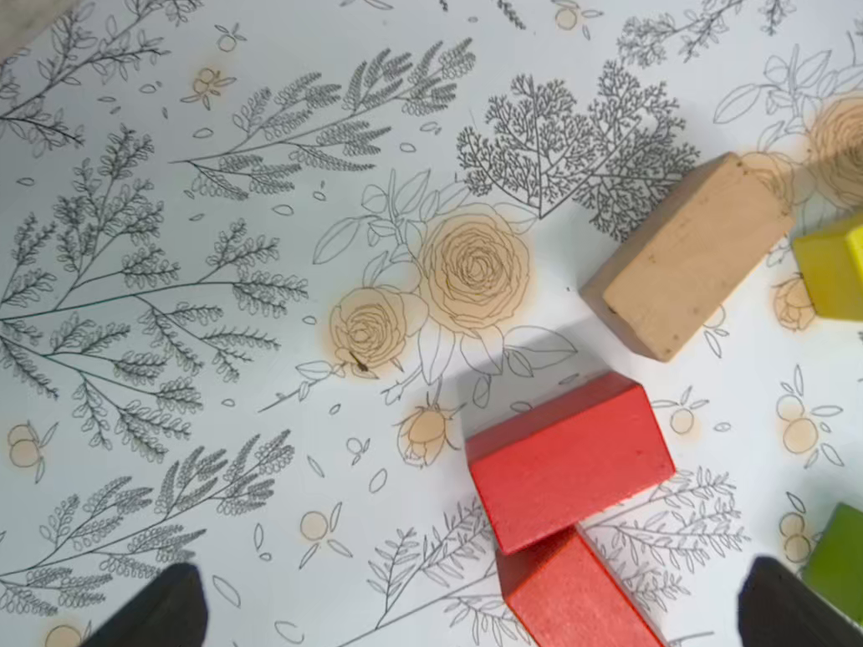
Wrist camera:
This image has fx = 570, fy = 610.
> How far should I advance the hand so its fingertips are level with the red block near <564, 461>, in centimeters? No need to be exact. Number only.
7
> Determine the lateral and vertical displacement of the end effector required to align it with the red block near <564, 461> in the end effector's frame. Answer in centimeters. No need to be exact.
3 right / 4 down
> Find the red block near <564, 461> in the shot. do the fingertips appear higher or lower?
lower
